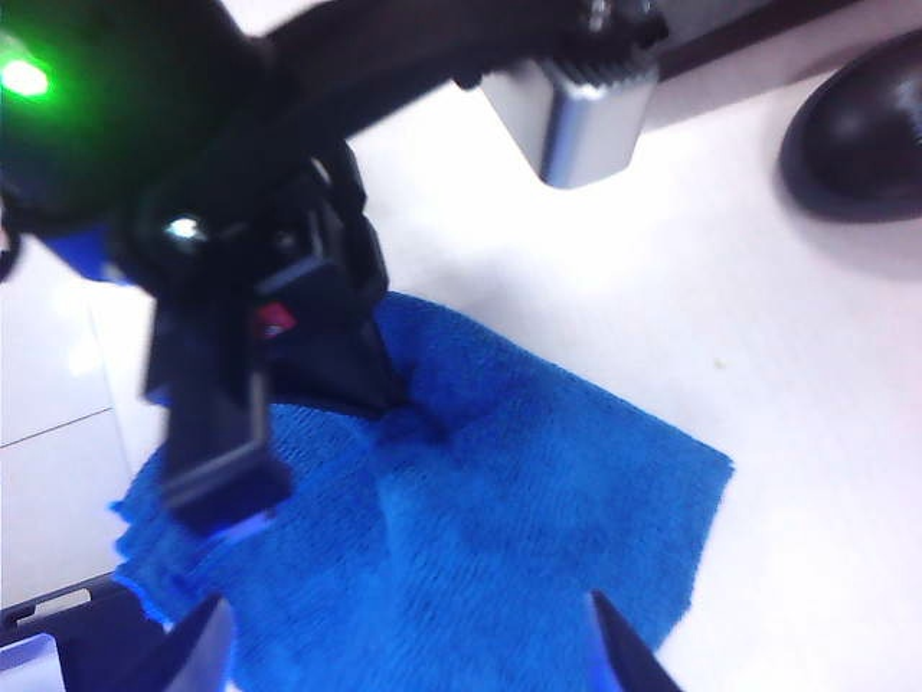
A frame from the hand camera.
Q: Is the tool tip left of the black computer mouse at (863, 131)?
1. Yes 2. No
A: 1. Yes
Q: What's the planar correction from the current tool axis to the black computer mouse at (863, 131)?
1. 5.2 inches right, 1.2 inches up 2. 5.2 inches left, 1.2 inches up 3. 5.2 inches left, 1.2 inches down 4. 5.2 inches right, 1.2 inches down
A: 1. 5.2 inches right, 1.2 inches up
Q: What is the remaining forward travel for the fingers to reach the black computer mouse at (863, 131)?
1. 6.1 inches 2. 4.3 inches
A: 1. 6.1 inches
